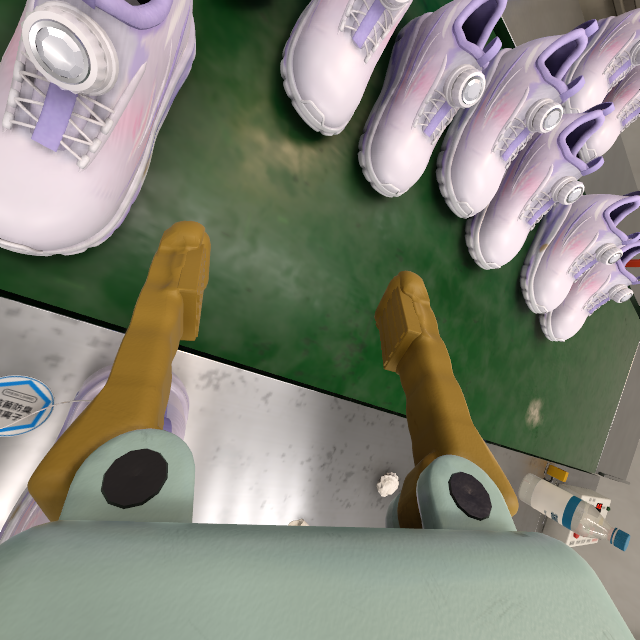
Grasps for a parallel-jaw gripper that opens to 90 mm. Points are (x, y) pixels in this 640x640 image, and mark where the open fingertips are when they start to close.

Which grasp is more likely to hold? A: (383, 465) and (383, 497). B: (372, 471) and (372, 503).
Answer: A

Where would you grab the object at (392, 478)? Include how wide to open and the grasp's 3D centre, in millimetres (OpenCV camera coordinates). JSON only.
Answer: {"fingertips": [[373, 499], [395, 464]], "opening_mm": 58, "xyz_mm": [97, 243, 462]}

